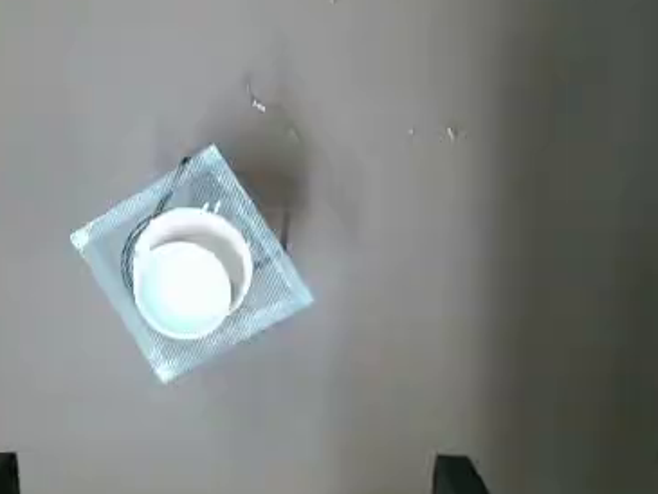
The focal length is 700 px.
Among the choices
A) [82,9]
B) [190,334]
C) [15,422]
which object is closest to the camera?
[190,334]

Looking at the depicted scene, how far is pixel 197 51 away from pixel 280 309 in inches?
9.26

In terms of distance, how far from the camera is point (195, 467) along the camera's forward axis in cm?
65.8

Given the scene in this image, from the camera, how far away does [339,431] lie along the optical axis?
2.119 ft

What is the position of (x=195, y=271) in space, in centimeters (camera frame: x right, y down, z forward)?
(-8.8, 1.6, 45.6)

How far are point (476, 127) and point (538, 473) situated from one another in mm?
317

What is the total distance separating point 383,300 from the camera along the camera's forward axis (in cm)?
61.6

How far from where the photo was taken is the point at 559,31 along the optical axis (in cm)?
56.2

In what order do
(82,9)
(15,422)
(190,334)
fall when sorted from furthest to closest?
(15,422)
(82,9)
(190,334)

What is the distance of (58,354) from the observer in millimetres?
636

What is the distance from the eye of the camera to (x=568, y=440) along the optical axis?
2.106ft

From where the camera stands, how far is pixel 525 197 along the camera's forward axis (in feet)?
1.946

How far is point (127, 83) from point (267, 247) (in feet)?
0.708

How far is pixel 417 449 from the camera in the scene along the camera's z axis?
2.126ft

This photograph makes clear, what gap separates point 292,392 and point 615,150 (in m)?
0.341

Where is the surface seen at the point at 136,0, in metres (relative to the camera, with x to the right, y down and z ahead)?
(-0.159, -0.203, 0.562)

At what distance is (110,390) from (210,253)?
0.856 feet

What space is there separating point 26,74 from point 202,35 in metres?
0.158

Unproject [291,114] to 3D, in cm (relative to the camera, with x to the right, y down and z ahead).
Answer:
(-3.2, -11.0, 58.1)

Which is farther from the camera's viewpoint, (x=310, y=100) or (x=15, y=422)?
(x=15, y=422)

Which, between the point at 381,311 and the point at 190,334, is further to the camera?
the point at 381,311

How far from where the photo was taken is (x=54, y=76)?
578 mm

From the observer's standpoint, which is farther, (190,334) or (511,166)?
(511,166)
